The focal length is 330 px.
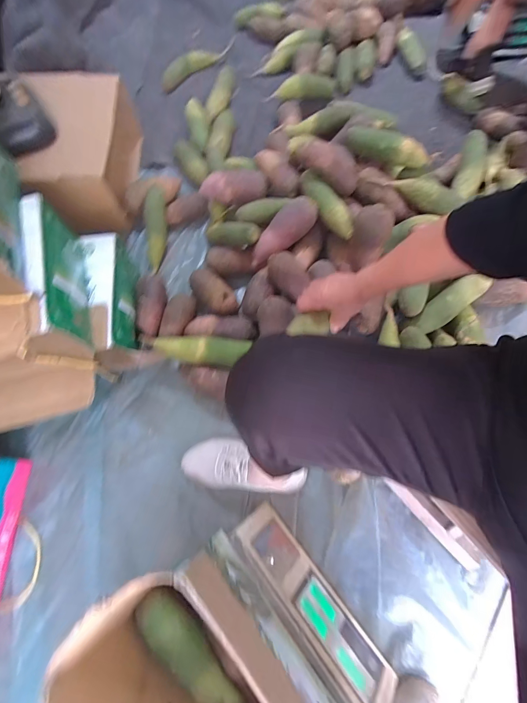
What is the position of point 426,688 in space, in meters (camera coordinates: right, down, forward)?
(0.268, 0.554, 0.541)

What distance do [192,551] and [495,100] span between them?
1.488 meters

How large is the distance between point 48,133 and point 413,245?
2.864ft

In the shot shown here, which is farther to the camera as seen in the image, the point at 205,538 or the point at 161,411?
the point at 161,411

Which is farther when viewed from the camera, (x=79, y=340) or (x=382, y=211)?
(x=382, y=211)

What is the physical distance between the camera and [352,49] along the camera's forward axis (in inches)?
43.61

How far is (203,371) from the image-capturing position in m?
0.679

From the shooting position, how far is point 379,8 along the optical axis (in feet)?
3.535

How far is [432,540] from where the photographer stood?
621 millimetres

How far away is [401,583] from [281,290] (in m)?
0.617

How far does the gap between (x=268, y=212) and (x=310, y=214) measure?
10.0cm

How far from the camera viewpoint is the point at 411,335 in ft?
2.240

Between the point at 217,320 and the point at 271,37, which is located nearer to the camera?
the point at 217,320

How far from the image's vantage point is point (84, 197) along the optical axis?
0.771m

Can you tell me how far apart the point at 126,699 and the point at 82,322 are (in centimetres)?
52.5

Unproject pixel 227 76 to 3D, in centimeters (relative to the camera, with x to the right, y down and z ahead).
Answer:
(-11.4, -87.2, 104.3)

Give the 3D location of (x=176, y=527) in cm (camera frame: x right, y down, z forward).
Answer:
(-16.2, 32.9, 61.5)

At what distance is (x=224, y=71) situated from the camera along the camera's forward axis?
104.6 centimetres

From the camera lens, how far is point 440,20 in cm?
124.5

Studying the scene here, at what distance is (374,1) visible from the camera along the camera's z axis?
42.15 inches

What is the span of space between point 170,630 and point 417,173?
97.9 cm
